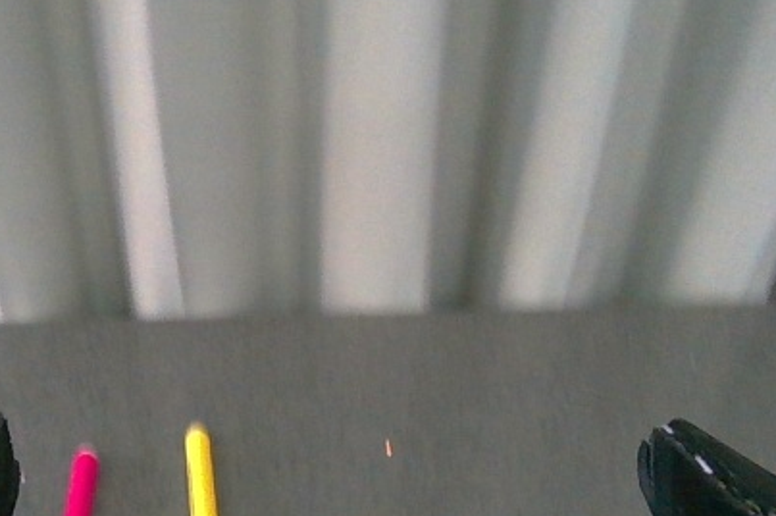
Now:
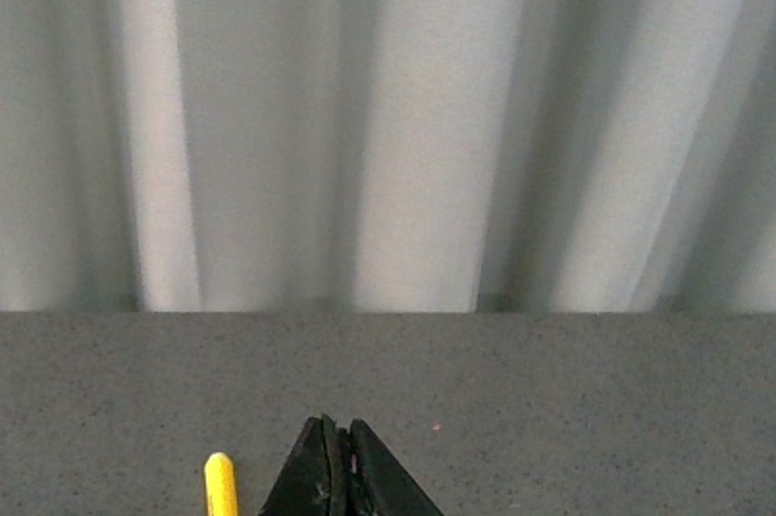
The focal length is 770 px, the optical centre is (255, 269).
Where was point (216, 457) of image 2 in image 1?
[196, 432]
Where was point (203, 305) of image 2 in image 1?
[187, 311]
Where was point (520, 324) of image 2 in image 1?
[468, 319]
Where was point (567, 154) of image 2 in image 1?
[502, 168]
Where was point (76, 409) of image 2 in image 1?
[75, 399]
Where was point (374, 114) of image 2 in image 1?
[329, 137]
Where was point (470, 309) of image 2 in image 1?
[424, 306]
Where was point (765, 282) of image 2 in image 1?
[688, 276]
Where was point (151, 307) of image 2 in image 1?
[141, 314]
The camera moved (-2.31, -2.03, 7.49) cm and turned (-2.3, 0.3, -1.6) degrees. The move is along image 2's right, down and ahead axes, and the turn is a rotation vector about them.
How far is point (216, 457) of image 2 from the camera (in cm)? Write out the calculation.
Same point in image 1: (196, 432)
Lens distortion: small
Without the rotation = (196, 432) rotated by (2.3, -0.3, 1.6) degrees = (188, 398)
Shift in y = 398 - 457 = -59 px
Pixels from centre = 398 - 269 = 129 px
Depth = (focal length * move down - pixels from centre * move ahead) / shift = (770 * (-2.03) - 129 * 7.49) / (-59) = (-1563.1 - 966.21) / (-59) = -2529.31 / (-59) = 42.9 cm
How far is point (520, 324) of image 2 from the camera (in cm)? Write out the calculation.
Same point in image 1: (468, 319)
Lens distortion: small
Without the rotation = (468, 319) rotated by (2.3, -0.3, 1.6) degrees = (462, 294)
Shift in x = 462 - 520 = -58 px
Pixels from centre = 462 - 255 = 207 px
Depth = (focal length * move right - pixels from centre * move ahead) / shift = (770 * (-2.31) - 207 * 7.49) / (-58) = (-1778.7 - 1550.43) / (-58) = -3329.13 / (-58) = 57.4 cm
